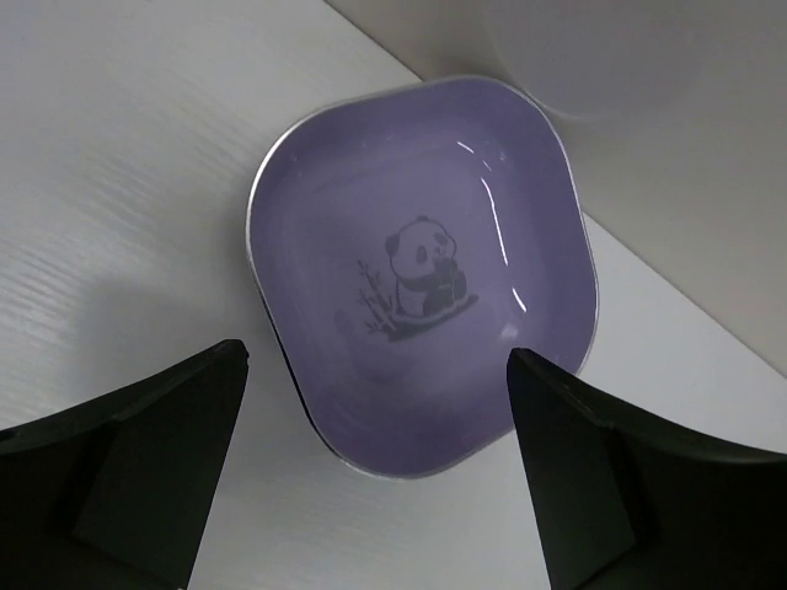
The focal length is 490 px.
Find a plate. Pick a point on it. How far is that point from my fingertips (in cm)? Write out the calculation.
Where the fingertips would meet: at (373, 353), depth ≈ 14.9 cm
Plate: at (416, 240), depth ≈ 21.3 cm
Ahead = object depth - fingertip depth = 21.3 - 14.9 = 6.4 cm
Right of the fingertips ≈ 1.6 cm
Down from the fingertips ≈ -4.3 cm
Straight-line distance = sqrt(ahead^2 + right^2 + down^2) = sqrt(6.4^2 + 1.6^2 + (-4.3)^2) = 7.9 cm
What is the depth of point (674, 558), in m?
0.064
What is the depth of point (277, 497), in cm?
19.6
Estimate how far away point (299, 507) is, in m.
0.200
